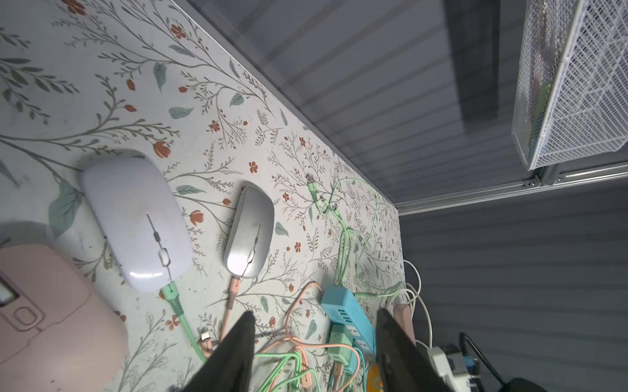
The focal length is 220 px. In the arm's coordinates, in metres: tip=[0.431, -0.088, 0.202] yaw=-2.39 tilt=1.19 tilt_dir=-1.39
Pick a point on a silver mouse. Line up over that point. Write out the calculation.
Silver mouse: pixel (249, 230)
Going straight down, the gripper lands at: (149, 310)
Offset right in the picture ≈ 0.077 m
Offset up in the picture ≈ 0.080 m
Picture right, in the arm's axes = (cos(yaw), sin(yaw)) = (cos(-2.39), sin(-2.39)) = (-0.731, -0.683)
Picture up, in the arm's axes = (-sin(yaw), cos(yaw)) = (0.683, -0.731)
Move = offset right × picture right + offset up × picture up = 0.077 × (-0.731, -0.683) + 0.080 × (0.683, -0.731) = (-0.002, -0.111) m
New position = tip + move = (0.431, -0.088) + (-0.002, -0.111) = (0.429, -0.199) m
Distance to move = √((-0.002)² + (-0.111)²) = 0.111 m
Lined up to begin with (within 0.02 m)? 0.111 ≥ 0.02, so no
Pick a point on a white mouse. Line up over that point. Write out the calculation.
White mouse: pixel (135, 220)
Going straight down, the gripper lands at: (149, 310)
Offset right in the picture ≈ -0.035 m
Offset up in the picture ≈ 0.063 m
Picture right, in the arm's axes = (cos(yaw), sin(yaw)) = (cos(-2.39), sin(-2.39)) = (-0.731, -0.683)
Picture up, in the arm's axes = (-sin(yaw), cos(yaw)) = (0.683, -0.731)
Move = offset right × picture right + offset up × picture up = -0.035 × (-0.731, -0.683) + 0.063 × (0.683, -0.731) = (0.069, -0.022) m
New position = tip + move = (0.431, -0.088) + (0.069, -0.022) = (0.500, -0.110) m
Distance to move = √(0.069² + (-0.022)²) = 0.072 m
Lined up to begin with (within 0.02 m)? 0.072 ≥ 0.02, so no
